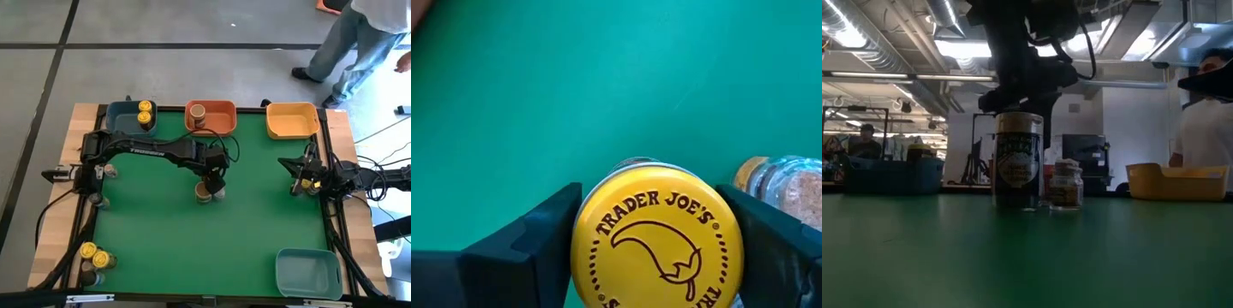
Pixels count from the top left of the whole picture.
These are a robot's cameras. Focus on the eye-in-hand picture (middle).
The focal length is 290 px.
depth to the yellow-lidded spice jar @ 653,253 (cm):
8.1
